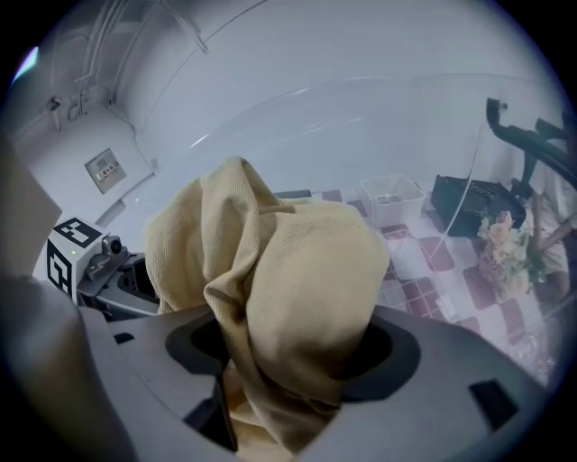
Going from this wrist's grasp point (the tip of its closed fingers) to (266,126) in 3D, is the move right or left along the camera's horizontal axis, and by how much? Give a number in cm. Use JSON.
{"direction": "left", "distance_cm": 12.8}

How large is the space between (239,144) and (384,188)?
94.8cm

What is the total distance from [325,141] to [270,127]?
36.2cm

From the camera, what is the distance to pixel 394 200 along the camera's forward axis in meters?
0.330

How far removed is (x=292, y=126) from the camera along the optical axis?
70.6cm

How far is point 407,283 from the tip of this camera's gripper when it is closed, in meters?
0.231

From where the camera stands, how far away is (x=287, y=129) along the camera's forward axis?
72.2cm

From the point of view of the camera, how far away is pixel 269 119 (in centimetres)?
72.0

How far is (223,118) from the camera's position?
0.765 metres

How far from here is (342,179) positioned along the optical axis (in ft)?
2.386

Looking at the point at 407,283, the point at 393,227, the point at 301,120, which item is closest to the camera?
the point at 407,283

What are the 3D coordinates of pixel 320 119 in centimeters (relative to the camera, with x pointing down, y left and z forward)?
(-63.6, -18.5, 61.7)

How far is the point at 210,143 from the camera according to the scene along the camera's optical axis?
35.21 inches

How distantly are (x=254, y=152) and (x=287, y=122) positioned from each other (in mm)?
296

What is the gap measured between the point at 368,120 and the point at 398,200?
0.547m

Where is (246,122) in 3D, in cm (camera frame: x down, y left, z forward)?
(-76.4, 27.8, 75.9)

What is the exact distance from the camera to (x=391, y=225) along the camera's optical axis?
27.7cm

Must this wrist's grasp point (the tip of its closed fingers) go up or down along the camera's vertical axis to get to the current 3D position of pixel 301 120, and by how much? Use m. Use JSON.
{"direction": "up", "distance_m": 0.728}

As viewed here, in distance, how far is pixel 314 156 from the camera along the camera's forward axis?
735 millimetres

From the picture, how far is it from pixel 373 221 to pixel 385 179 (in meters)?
0.153

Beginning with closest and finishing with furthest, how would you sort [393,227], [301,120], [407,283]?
[407,283] < [393,227] < [301,120]

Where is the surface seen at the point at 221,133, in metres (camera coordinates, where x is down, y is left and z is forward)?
(-0.760, 0.495, 0.831)

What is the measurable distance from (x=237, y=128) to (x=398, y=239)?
1.109 m

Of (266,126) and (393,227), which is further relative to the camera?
(266,126)

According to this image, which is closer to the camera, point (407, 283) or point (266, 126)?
point (407, 283)

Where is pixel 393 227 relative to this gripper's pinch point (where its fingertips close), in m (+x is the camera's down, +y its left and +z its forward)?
(-0.068, -0.257, 0.167)
